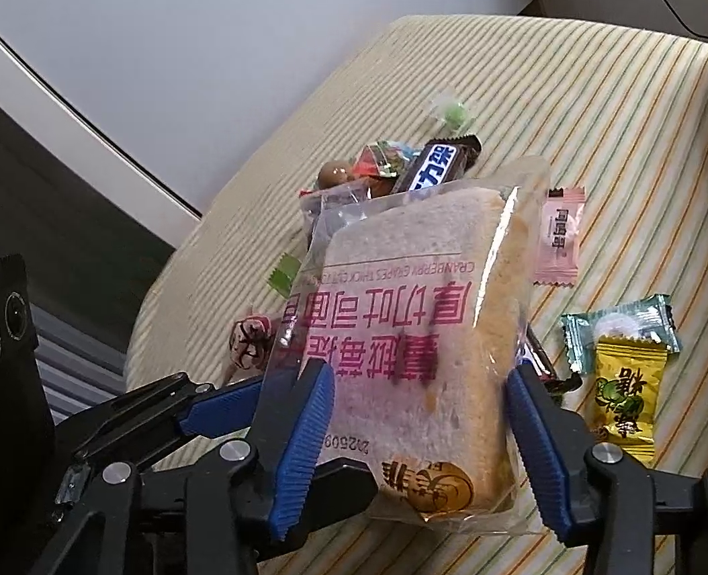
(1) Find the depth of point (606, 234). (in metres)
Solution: 0.154 m
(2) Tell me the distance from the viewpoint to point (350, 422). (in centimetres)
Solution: 12.4 cm
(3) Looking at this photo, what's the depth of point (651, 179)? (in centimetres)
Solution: 15.0 cm
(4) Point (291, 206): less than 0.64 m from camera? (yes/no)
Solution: Yes
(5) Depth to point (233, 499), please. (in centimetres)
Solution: 6.9 cm
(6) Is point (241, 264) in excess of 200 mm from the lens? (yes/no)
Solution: Yes
